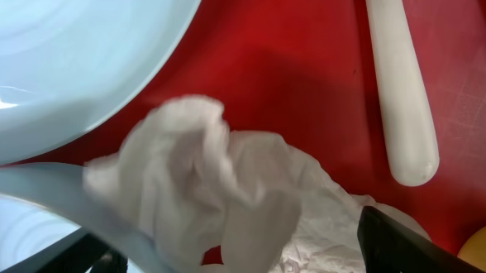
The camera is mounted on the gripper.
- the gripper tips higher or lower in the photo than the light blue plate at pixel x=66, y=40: Lower
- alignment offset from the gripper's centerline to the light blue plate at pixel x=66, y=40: Left: 6.6 centimetres; up: 5.7 centimetres
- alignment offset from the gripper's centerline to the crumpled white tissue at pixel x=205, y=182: Left: 1.7 centimetres; up: 0.2 centimetres
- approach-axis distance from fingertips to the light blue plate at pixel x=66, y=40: 3.0 centimetres
